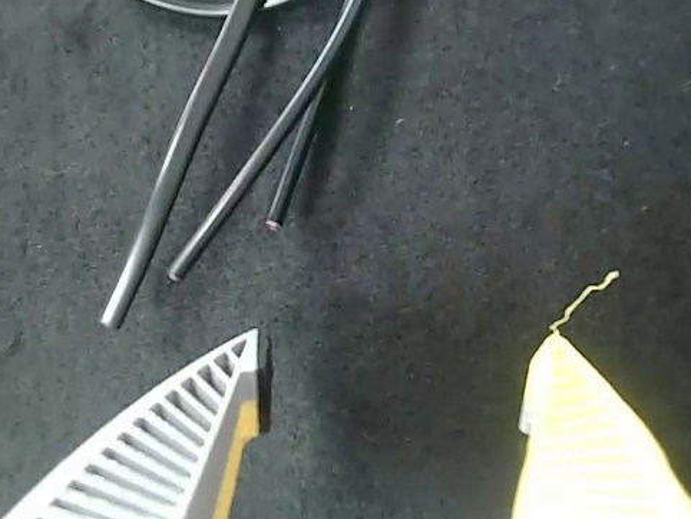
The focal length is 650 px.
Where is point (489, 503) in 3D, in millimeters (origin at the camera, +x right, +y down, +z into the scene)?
(28, 48, 132)

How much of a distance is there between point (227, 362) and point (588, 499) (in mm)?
60

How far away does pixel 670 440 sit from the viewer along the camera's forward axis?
0.13m

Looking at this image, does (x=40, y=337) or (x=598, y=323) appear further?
(x=40, y=337)

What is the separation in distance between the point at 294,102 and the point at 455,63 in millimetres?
34

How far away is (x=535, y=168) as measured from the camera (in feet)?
0.44

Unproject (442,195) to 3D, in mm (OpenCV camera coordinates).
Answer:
(20, -13, 137)

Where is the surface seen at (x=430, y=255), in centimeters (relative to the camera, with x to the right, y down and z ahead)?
(1.8, -0.1, 13.6)

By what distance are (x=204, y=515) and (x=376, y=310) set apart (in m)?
0.06

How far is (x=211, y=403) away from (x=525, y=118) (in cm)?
8.3

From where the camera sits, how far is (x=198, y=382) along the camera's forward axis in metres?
0.11

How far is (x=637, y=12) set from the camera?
0.433ft

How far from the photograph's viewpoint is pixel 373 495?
13.5cm

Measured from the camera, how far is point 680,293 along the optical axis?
12.8cm

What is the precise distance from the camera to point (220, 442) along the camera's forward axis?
98 millimetres

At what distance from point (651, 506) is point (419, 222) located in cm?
6.8

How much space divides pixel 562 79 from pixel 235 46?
0.220ft

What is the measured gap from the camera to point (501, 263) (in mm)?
134

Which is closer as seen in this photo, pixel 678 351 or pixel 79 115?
pixel 678 351

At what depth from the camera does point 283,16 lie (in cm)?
14.5
